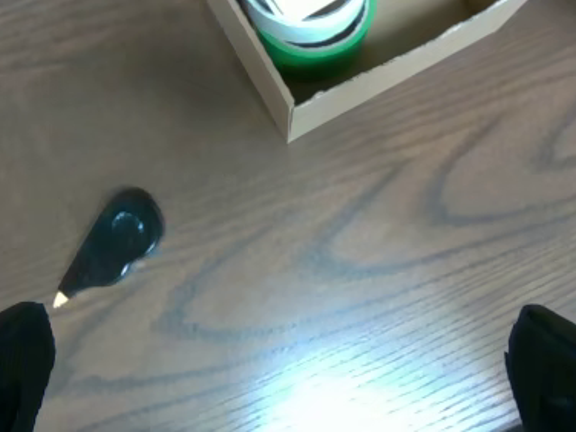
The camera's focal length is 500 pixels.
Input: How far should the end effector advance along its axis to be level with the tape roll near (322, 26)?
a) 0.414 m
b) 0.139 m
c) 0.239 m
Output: c
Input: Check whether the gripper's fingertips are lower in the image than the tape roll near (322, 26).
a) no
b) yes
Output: b
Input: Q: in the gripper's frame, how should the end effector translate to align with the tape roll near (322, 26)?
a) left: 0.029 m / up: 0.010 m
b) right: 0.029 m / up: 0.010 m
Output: b
